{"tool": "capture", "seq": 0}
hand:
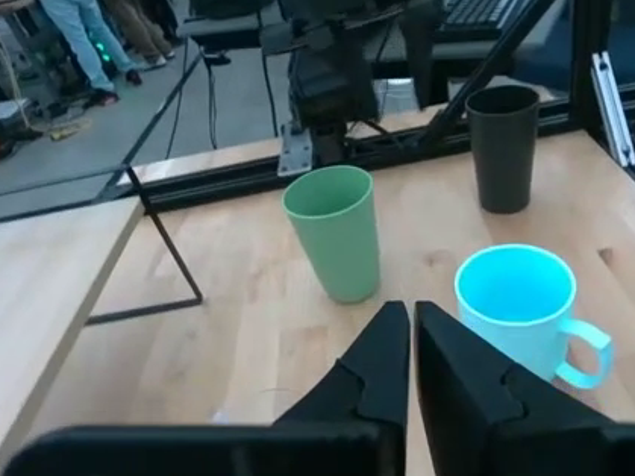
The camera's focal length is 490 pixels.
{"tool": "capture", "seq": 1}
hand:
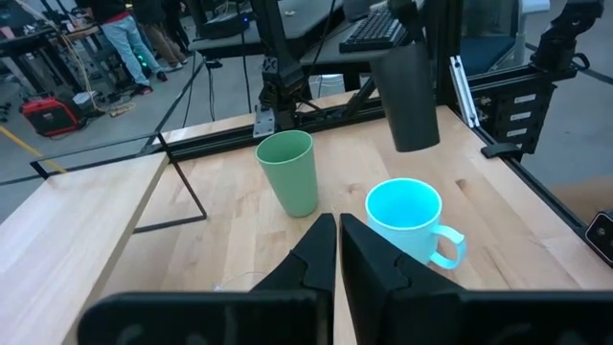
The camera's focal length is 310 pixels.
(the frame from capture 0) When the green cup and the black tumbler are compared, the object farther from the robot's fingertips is the black tumbler.
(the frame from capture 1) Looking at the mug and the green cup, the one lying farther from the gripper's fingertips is the green cup.
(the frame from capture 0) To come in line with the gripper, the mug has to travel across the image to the left.
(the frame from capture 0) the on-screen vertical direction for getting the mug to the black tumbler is up
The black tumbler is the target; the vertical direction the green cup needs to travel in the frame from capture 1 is up.
